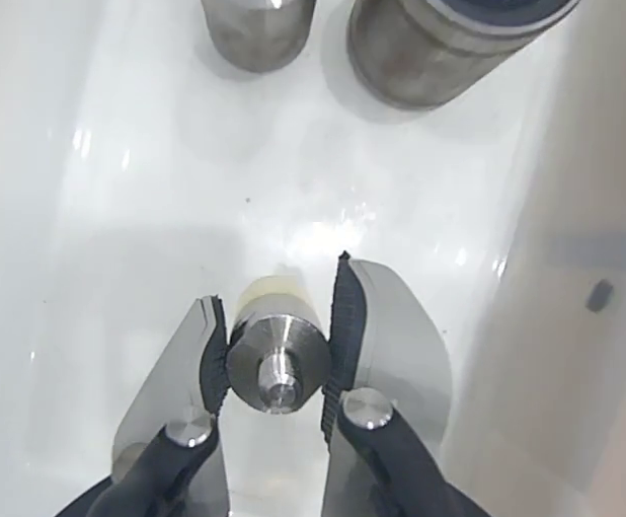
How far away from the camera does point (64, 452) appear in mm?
185

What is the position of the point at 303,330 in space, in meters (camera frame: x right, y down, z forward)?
(-0.003, 0.017, 0.113)

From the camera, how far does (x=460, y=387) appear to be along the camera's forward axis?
0.646ft

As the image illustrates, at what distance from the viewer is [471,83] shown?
0.524 ft

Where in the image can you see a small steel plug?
(270, 370)

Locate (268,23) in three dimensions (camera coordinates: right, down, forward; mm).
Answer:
(-14, -68, 145)

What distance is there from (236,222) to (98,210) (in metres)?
0.052

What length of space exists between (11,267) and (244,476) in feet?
0.394

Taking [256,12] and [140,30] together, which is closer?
[256,12]

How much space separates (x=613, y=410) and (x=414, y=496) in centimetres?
8.5

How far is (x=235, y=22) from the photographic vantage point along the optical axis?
14.7 centimetres

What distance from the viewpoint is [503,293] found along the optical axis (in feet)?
0.635

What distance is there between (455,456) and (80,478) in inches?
6.08

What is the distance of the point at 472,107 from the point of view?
0.193 meters

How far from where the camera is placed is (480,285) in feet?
0.641

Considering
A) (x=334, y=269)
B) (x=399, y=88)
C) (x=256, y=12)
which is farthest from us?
(x=334, y=269)

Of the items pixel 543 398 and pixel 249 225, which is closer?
pixel 543 398

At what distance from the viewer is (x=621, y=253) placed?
141mm
